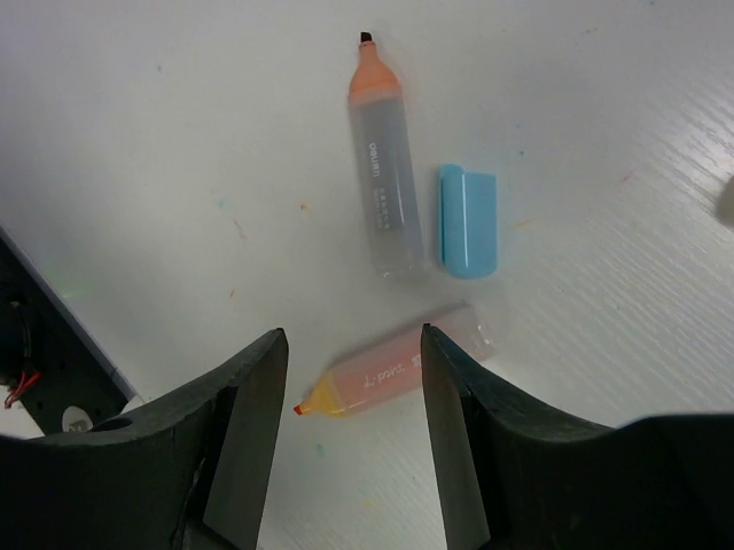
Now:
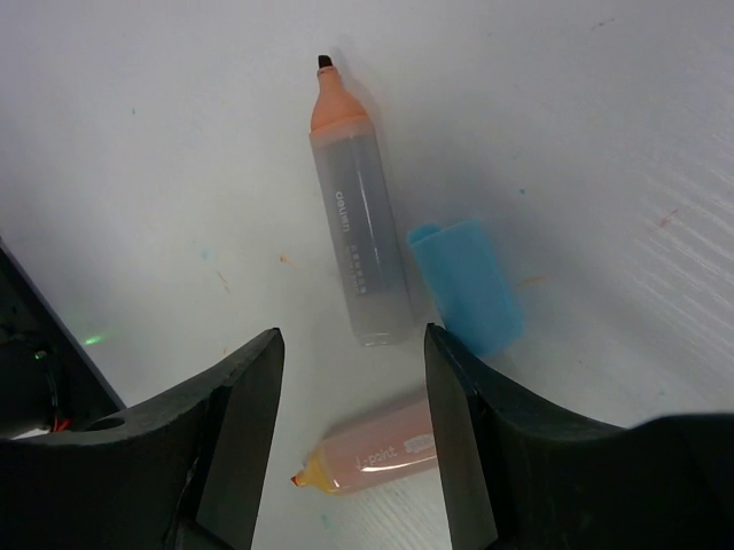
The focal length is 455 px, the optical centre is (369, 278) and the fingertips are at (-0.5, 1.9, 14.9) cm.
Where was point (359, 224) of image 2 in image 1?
[387, 171]
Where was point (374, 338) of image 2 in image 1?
[390, 269]
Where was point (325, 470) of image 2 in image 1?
[331, 393]
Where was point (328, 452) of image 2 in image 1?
[335, 375]
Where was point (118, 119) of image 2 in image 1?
[144, 76]
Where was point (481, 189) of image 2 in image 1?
[488, 149]
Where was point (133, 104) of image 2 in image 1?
[163, 63]
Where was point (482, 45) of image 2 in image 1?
[496, 38]
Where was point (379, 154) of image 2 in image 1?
[404, 114]
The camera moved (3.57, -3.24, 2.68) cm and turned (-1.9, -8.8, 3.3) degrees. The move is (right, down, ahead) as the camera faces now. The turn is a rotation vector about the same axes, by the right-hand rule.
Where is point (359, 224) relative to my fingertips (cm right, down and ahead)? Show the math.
Match in image 1: (387, 171)
Lens distortion: small
Corrected for the turn = (387, 171) rotated by (1.9, 8.8, -3.3) degrees = (452, 150)
Shift in x = 452 - 359 = 93 px
Pixels from centre = 452 - 369 = 83 px
Depth = (focal length · move right - pixels from centre · move ahead) / shift = (455 · 3.57 - 83 · 2.68) / 93 = (1624.35 - 222.44) / 93 = 1401.91 / 93 = 15.1 cm
Right of the camera = (x - centre x) · depth / focal length = (359 - 369) · 15.1 / 455 = -0.3 cm
Down from the camera = (y - centre y) · depth / focal length = (224 - 278) · 15.1 / 455 = -1.8 cm
From the fingertips = (right, down, depth) - fingertips = (-0.3, -1.8, 15.1) - (-0.5, 1.9, 14.9) = (0.2, -3.7, 0.2) cm
Would closing now pinch that exact spot? no
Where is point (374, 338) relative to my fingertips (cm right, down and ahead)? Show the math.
Match in image 1: (390, 269)
Lens distortion: small
Corrected for the turn = (390, 269) rotated by (1.9, 8.8, -3.3) degrees = (460, 250)
Shift in y = 250 - 338 = -88 px
Pixels from centre = 250 - 278 = -28 px
Depth = (focal length · move down - pixels from centre · move ahead) / shift = (455 · (-3.24) - (-28) · 2.68) / (-88) = (-1474.2 - (-75.04)) / (-88) = -1399.16 / (-88) = 15.9 cm
Right of the camera = (x - centre x) · depth / focal length = (374 - 369) · 15.9 / 455 = 0.2 cm
Down from the camera = (y - centre y) · depth / focal length = (338 - 278) · 15.9 / 455 = 2.1 cm
From the fingertips = (right, down, depth) - fingertips = (0.2, 2.1, 15.9) - (-0.5, 1.9, 14.9) = (0.7, 0.2, 1.0) cm
Would closing now pinch that exact spot? yes
